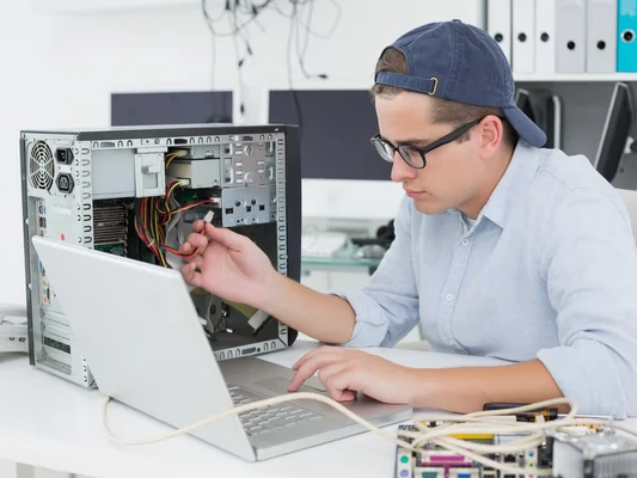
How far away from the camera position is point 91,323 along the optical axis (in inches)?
46.4

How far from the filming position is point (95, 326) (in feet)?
3.85

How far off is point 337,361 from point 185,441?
0.79ft

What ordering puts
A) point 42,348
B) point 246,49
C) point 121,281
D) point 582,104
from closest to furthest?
1. point 121,281
2. point 42,348
3. point 582,104
4. point 246,49

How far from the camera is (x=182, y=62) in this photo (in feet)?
12.4

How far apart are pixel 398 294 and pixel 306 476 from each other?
2.35 feet

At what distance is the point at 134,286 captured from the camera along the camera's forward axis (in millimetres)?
1003

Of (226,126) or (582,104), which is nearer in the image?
(226,126)

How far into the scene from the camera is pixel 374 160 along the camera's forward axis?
3.21 metres

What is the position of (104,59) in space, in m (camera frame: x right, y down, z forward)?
(-0.91, -0.76, 3.92)

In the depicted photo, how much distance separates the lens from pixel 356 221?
11.0ft

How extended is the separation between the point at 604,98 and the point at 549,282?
186 centimetres

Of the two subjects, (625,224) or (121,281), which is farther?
(625,224)

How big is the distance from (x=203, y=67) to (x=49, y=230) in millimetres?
2428

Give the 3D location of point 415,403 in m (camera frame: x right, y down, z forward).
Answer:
(0.13, 0.22, 1.24)

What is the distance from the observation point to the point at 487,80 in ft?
4.60

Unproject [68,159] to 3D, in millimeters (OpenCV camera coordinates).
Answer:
(-361, -115, 1336)

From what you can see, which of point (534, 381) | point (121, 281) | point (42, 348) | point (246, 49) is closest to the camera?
point (121, 281)

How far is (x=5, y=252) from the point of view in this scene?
13.8 ft

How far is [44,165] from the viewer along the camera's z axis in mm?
1386

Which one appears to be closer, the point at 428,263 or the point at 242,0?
the point at 428,263

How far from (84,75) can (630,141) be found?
7.53ft

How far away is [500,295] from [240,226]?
45 cm
